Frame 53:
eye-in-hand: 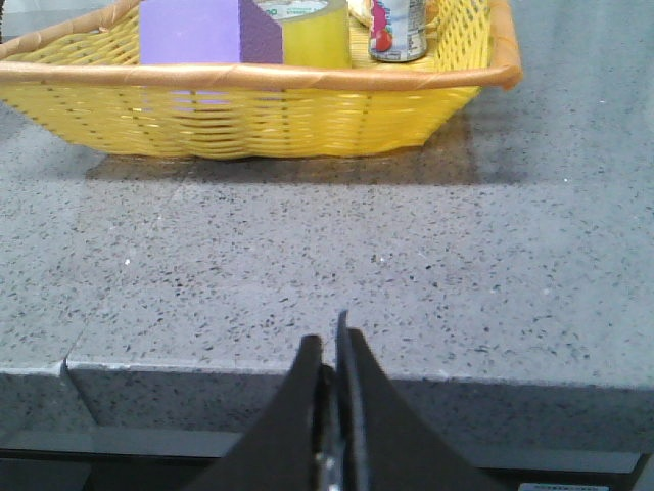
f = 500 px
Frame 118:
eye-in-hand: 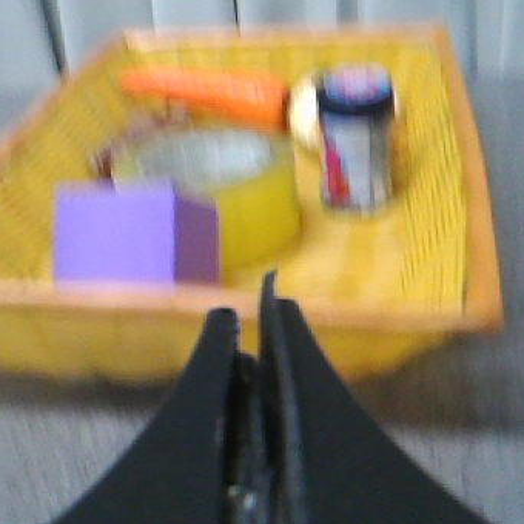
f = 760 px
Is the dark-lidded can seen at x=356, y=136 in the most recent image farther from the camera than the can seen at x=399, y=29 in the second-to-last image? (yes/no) Yes.
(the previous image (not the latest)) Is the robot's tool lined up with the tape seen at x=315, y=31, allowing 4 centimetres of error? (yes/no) No.
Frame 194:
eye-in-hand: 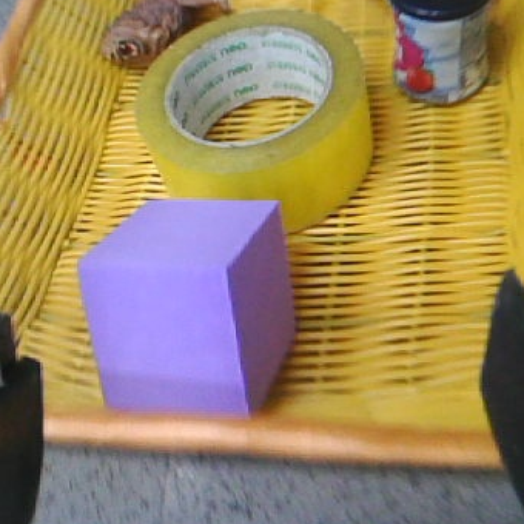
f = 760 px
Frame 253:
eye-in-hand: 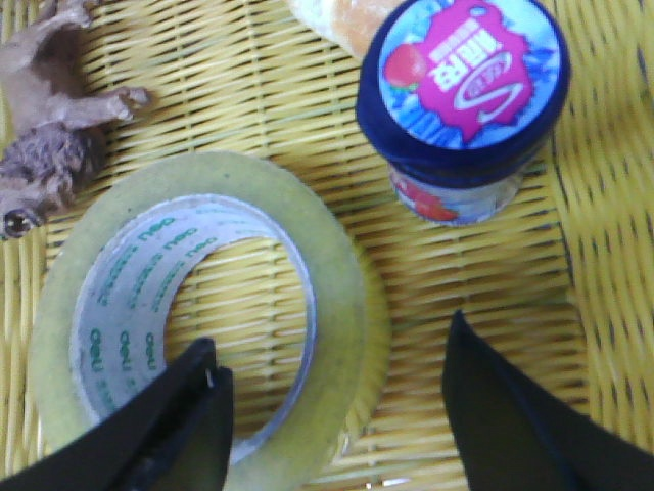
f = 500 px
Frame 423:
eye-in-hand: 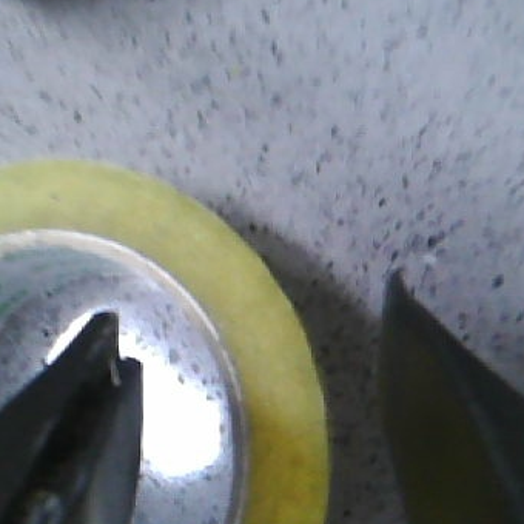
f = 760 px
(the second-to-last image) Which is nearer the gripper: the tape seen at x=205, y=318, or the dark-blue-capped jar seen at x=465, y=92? The dark-blue-capped jar.
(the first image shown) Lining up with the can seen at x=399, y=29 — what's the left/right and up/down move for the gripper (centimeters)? Right 5.3 centimetres; up 8.2 centimetres.
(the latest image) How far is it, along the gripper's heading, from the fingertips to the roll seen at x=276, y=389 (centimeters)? 2.0 centimetres.
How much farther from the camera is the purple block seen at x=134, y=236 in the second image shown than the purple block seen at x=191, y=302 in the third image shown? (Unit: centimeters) 7.2 centimetres.
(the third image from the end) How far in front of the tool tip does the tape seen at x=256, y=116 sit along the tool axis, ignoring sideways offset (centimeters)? 29.9 centimetres.
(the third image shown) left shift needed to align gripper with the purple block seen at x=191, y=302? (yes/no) Yes.
